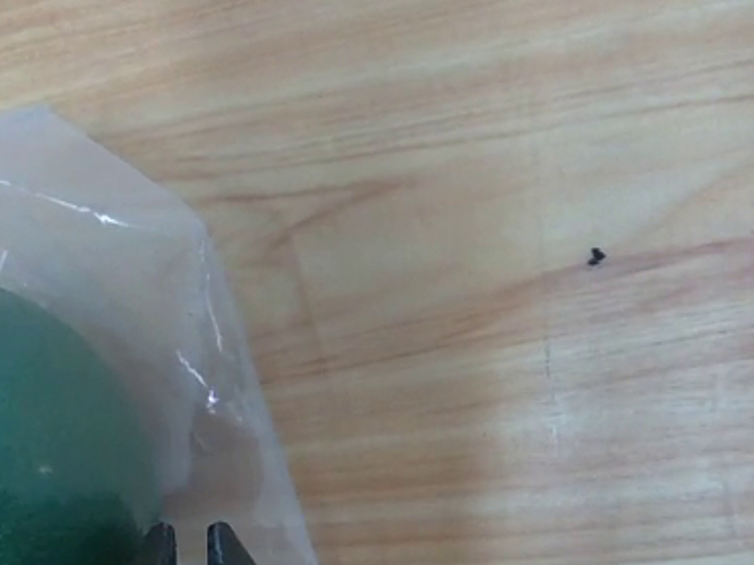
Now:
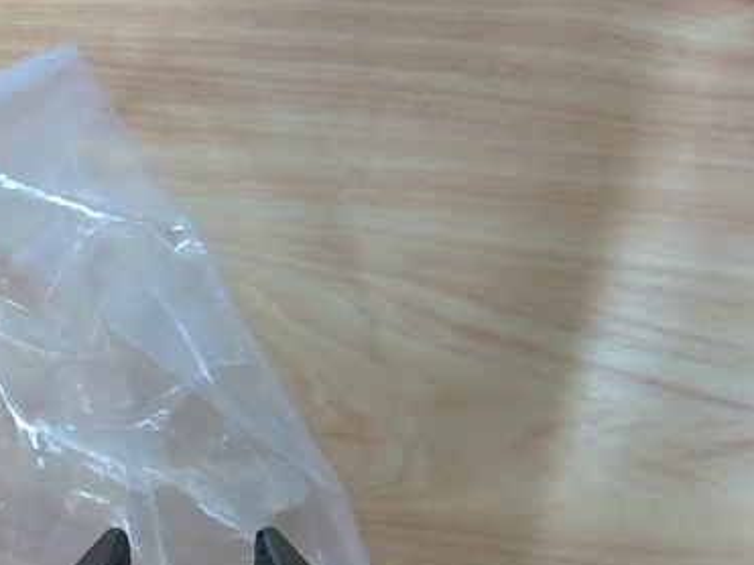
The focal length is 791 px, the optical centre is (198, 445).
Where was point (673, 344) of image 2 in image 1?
[230, 164]
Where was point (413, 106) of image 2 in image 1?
[12, 59]
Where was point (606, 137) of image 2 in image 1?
[136, 36]
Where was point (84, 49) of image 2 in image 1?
out of view
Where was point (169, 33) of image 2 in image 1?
out of view
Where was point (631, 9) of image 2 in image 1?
out of view
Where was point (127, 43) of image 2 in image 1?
out of view
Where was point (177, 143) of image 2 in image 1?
out of view
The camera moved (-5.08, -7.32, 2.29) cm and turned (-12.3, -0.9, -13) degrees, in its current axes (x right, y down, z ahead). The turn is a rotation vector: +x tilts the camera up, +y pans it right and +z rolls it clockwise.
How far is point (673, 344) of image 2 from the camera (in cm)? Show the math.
In image 1: (230, 164)
Lens distortion: small
Without the rotation = (230, 164) rotated by (12.3, 0.9, 13) degrees = (336, -27)
Shift in y = -27 - 344 = -371 px
Pixels from centre = -27 - 445 = -472 px
Depth = (focal length * move down - pixels from centre * move ahead) / shift = (791 * (-7.32) - (-472) * 2.29) / (-371) = (-5790.12 - (-1080.88)) / (-371) = -4709.24 / (-371) = 12.7 cm
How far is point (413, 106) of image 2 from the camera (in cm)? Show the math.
In image 1: (12, 59)
Lens distortion: small
Without the rotation = (12, 59) rotated by (12.3, 0.9, 13) degrees = (124, -215)
Shift in y = -215 - 106 = -321 px
Pixels from centre = -215 - 445 = -660 px
Depth = (focal length * move down - pixels from centre * move ahead) / shift = (791 * (-7.32) - (-660) * 2.29) / (-321) = (-5790.12 - (-1511.4)) / (-321) = -4278.72 / (-321) = 13.3 cm
